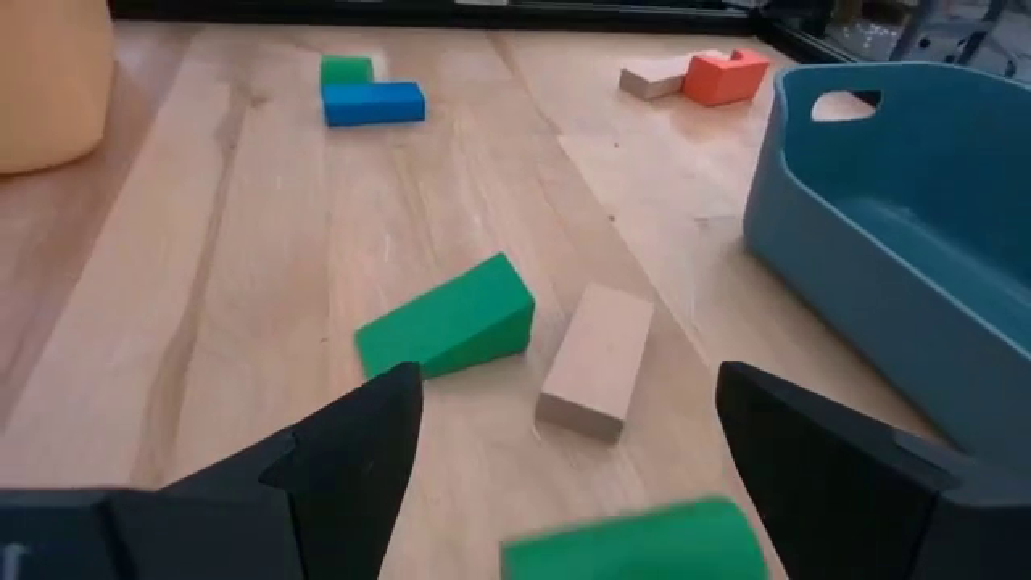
In the wrist camera image, does the wedge need to be moved right or left to be at the green cylinder?

Right

In this wrist-camera image, is the wedge closer to the camera than the green cylinder or farther from it?

Farther

In the photo, compared with the green cylinder, is the wedge down or up?

Up

Quick check: is the wedge too wide for fingers that open to 5 centimeters?

No

